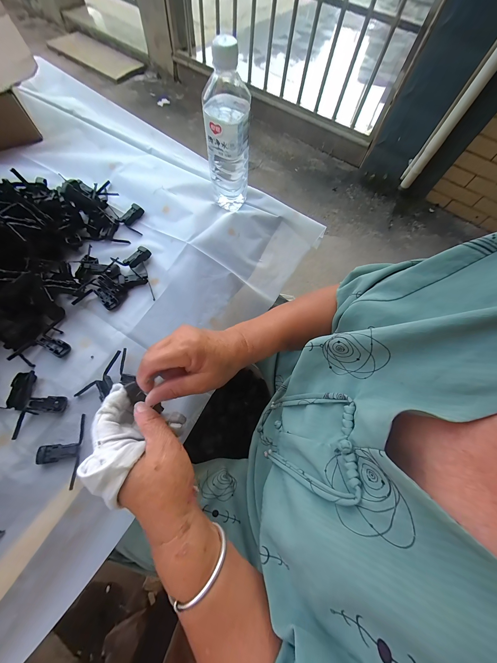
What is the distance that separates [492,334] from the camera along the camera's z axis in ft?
0.502

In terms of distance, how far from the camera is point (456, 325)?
163mm

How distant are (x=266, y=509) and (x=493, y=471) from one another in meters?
0.186

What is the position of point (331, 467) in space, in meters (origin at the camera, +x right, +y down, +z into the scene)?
(0.073, 0.119, 0.199)

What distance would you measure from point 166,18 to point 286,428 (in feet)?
7.872

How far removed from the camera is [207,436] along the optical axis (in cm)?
47.6

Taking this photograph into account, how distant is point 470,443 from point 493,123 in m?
1.439

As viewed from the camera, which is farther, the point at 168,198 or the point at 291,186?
the point at 291,186

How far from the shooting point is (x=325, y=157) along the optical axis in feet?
4.536

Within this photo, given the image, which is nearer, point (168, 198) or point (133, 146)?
point (168, 198)

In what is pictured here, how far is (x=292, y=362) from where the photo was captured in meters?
0.452

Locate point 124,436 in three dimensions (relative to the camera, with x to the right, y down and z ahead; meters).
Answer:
(-0.113, 0.095, 0.206)

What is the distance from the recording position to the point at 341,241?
44.93 inches

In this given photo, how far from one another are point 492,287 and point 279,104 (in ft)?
5.835

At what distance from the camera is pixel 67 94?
572mm

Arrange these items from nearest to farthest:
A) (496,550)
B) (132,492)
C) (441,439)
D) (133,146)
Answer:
(496,550) < (441,439) < (132,492) < (133,146)

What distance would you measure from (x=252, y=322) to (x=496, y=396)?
0.222 metres

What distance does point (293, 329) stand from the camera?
289 millimetres

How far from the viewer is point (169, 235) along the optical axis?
0.407m

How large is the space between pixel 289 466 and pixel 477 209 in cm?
162.2

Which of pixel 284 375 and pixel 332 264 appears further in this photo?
pixel 332 264

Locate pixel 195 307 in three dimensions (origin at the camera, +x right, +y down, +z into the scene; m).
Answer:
(-0.084, -0.039, 0.362)

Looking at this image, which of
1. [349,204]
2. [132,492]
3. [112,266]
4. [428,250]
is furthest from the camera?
[349,204]
